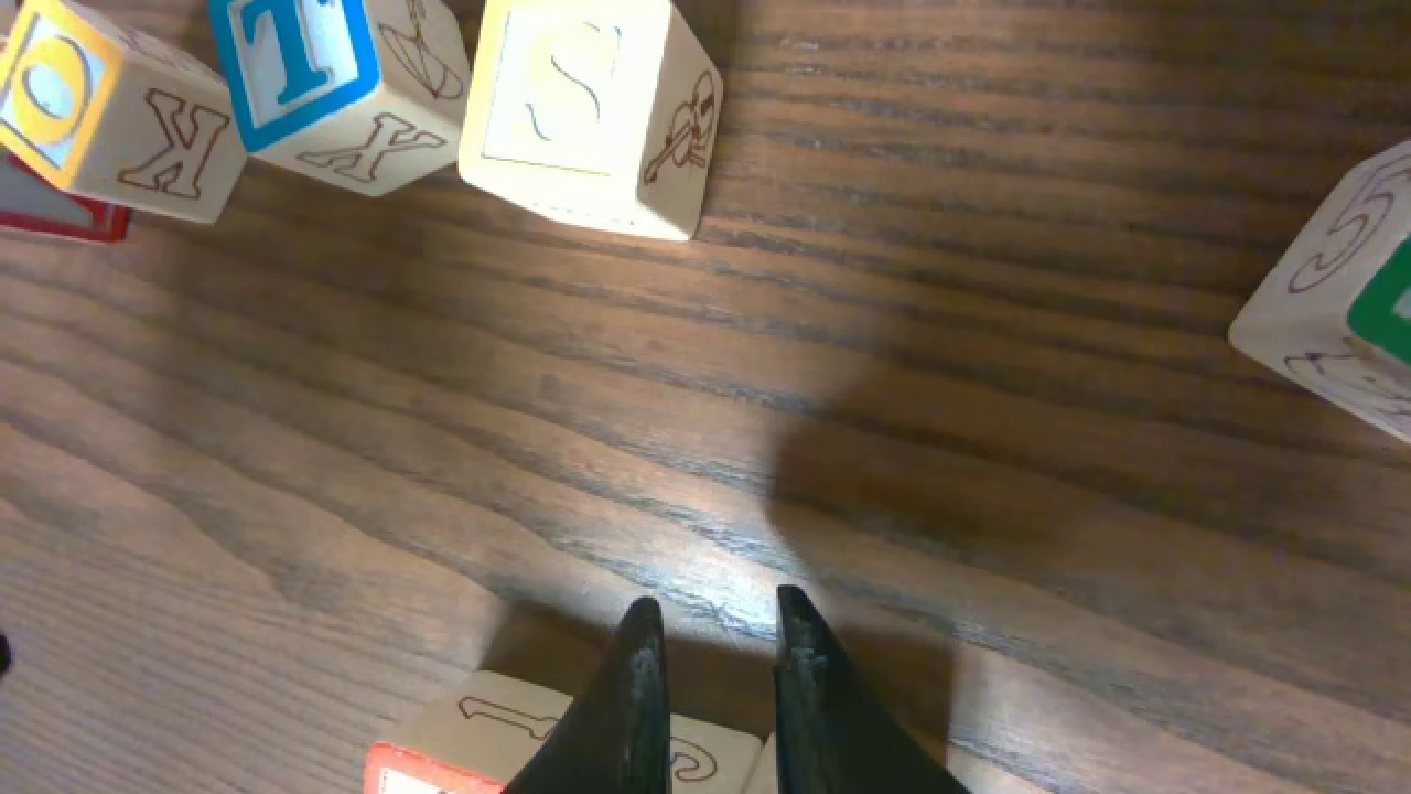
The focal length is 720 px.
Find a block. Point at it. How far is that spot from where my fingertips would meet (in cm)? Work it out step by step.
Where the fingertips would meet: pixel (696, 656), depth ≈ 9.5 cm
Block: pixel (596, 87), depth ≈ 10.1 cm
Ahead = object depth − fingertip depth = 10.1 − 9.5 = 0.6 cm
Right of the fingertips ≈ -1.4 cm
Down from the fingertips ≈ -7.8 cm
Distance = √(ahead² + right² + down²) = √(0.6² + (-1.4)² + (-7.8)²) = 7.9 cm
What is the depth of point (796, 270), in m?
0.123
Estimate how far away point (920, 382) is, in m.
0.118
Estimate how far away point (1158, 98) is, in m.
0.107
